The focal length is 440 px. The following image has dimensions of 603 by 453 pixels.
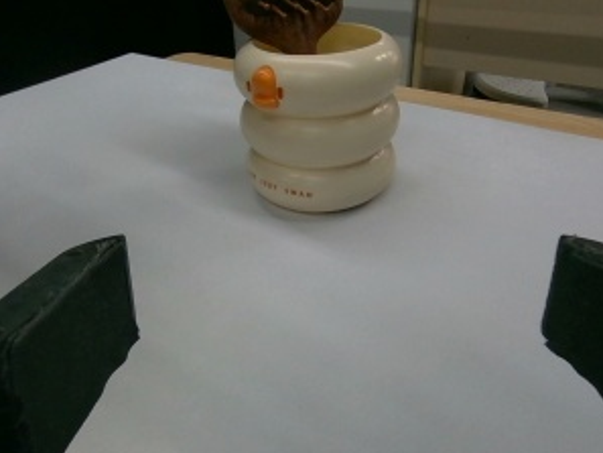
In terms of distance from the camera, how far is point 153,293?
0.24 metres

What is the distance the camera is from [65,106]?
47.4 centimetres

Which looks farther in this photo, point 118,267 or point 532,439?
point 532,439

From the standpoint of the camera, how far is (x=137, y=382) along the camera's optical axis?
192 mm

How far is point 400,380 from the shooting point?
188 millimetres

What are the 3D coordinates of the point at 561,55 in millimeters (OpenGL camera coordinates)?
(736, 483, -1244)

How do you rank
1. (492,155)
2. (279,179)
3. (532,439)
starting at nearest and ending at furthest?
(532,439)
(279,179)
(492,155)

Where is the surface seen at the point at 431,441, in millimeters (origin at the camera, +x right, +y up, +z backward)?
(49, -81, -167)

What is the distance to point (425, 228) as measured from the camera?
272 millimetres

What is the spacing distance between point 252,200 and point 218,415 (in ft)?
0.52

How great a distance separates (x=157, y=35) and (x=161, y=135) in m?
1.02

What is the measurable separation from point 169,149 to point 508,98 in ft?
5.85

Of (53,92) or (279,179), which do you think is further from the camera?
(53,92)

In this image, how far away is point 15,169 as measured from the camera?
14.22 inches

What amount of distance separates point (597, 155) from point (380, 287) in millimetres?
225

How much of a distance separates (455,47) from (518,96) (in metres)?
0.54

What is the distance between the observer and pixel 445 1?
52.34 inches

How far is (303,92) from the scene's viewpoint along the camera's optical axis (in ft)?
0.77

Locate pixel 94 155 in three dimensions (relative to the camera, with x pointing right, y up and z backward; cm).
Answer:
(-17.8, 6.1, -37.5)

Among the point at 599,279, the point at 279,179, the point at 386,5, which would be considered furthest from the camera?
the point at 386,5

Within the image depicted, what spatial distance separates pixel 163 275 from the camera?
248 mm

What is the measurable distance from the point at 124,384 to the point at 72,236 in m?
0.13

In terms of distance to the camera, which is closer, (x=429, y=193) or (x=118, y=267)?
(x=118, y=267)
